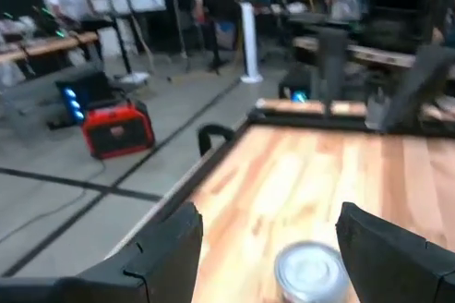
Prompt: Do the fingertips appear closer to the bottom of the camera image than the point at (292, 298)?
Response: No.

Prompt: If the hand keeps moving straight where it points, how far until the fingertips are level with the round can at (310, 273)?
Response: Roughly 189 millimeters.

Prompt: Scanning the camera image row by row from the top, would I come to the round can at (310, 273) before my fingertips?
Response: No.

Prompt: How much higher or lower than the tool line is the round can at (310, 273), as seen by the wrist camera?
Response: Down 180 millimeters.

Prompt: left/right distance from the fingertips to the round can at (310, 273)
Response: Right 71 millimeters.

